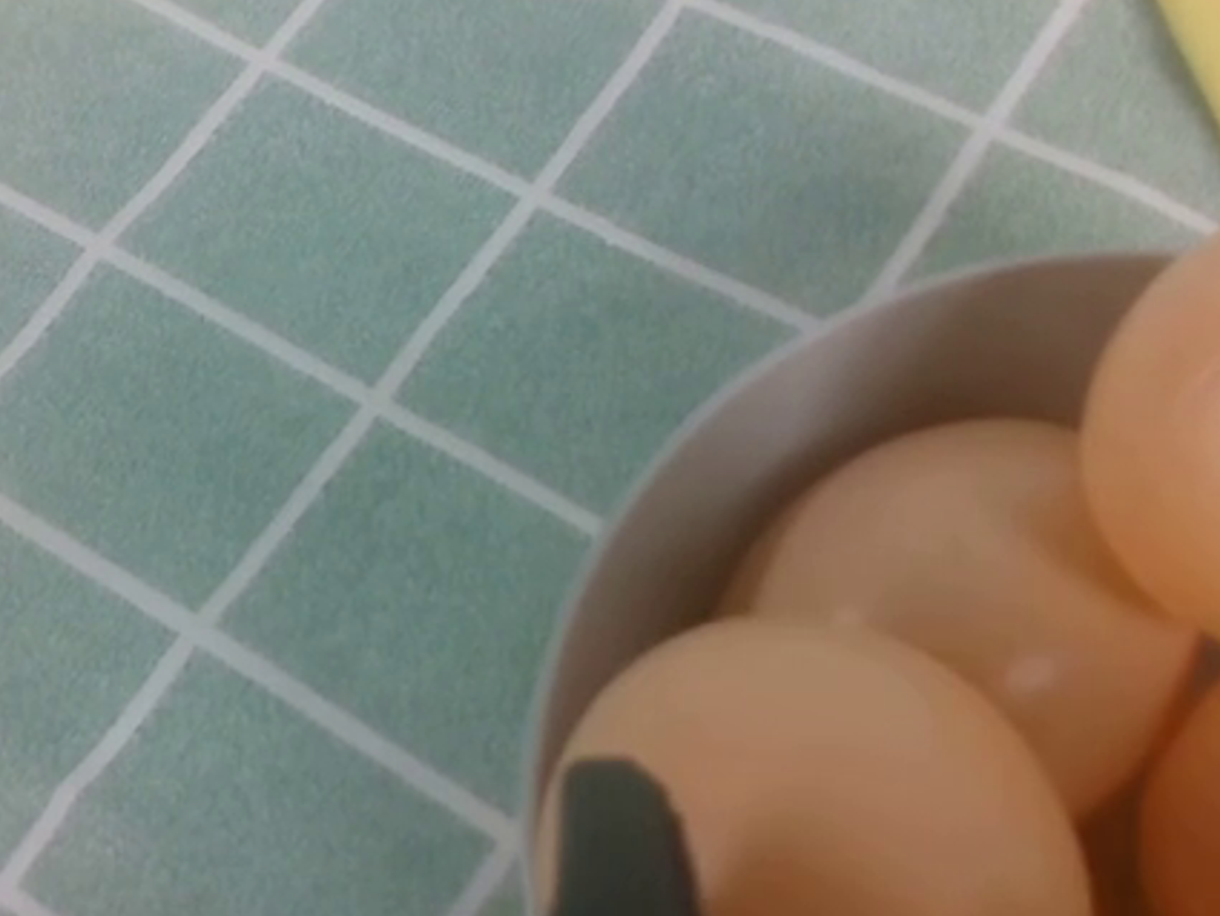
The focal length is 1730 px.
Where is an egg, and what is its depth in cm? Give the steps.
Pixel: (957, 544)
Endpoints: (825, 478), (1180, 685)
Size in pixels = √((1180 - 825)² + (685 - 478)²) = 411 px
True size ≈ 3.9 cm
Distance = focal length · true size / size in pixels = 1730 · 3.9 / 411 = 16.4 cm
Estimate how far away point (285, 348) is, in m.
0.230
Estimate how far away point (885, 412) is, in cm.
18.1
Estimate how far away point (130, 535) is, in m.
0.220
